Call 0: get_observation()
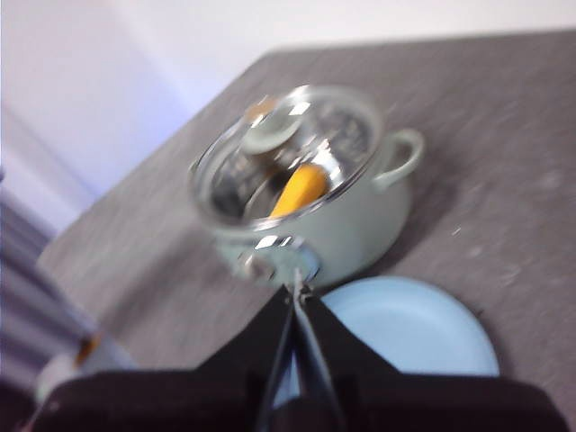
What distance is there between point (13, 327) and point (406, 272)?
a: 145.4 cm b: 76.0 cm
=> a
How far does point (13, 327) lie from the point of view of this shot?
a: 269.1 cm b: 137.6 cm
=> b
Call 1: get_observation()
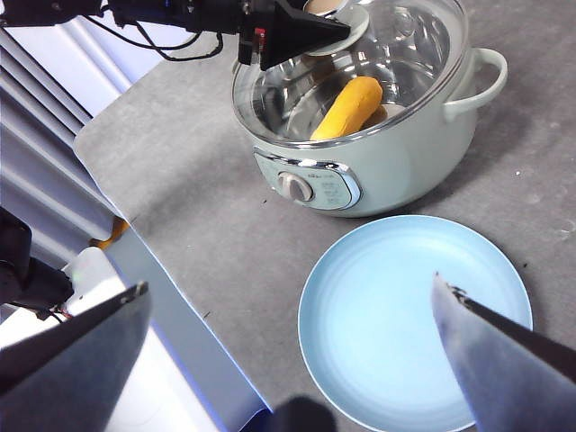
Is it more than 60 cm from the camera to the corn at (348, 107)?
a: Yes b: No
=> b
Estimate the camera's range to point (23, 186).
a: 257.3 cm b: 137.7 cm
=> b
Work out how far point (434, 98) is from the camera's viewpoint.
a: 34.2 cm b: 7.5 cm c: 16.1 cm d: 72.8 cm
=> a
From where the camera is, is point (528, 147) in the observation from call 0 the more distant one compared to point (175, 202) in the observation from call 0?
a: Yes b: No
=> b
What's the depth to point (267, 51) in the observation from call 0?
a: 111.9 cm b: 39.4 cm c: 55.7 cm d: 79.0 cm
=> a
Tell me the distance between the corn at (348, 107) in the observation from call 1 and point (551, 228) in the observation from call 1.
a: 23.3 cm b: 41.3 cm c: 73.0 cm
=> a
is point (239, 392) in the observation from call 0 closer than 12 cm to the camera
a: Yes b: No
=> a
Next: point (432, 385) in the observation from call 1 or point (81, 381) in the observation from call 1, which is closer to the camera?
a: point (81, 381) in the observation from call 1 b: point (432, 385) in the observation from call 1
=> a
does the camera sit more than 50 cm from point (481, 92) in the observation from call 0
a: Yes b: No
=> a
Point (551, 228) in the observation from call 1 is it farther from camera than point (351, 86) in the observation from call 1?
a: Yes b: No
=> b
